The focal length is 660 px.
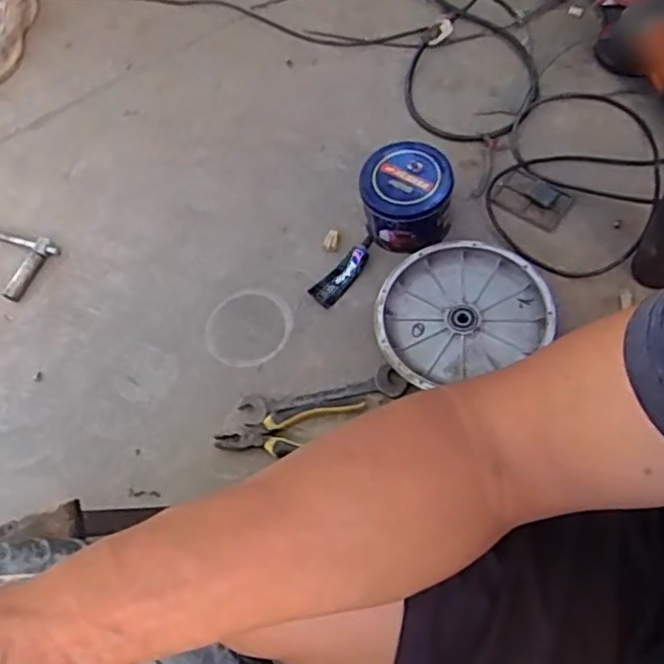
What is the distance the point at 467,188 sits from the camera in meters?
0.929

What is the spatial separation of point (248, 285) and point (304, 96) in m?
0.341

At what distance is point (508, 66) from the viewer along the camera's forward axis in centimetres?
98.6

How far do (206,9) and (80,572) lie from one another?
3.496ft

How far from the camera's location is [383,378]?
32.27 inches

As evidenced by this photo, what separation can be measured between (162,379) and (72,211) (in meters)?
0.329

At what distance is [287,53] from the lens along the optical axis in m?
1.085

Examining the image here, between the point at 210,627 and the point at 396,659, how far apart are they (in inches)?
4.97

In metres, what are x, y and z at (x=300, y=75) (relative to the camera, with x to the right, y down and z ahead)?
(-0.051, -0.412, 1.066)

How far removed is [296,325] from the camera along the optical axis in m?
0.885

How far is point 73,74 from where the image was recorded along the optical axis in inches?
44.10

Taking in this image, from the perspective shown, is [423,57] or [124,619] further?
[423,57]

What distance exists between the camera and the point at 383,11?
1064 millimetres

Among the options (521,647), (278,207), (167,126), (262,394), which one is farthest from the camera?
(167,126)

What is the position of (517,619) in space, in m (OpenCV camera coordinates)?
(0.111, 0.172, 0.399)

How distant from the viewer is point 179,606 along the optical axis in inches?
12.50

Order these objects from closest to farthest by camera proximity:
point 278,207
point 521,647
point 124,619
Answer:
point 124,619 < point 521,647 < point 278,207

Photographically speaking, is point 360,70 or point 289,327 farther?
point 360,70

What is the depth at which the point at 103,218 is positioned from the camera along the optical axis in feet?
3.275

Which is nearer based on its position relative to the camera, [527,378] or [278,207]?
[527,378]

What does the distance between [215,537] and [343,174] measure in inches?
28.88

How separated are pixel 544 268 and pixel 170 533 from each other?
0.660 metres

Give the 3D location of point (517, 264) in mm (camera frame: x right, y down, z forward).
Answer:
(228, -83, 819)
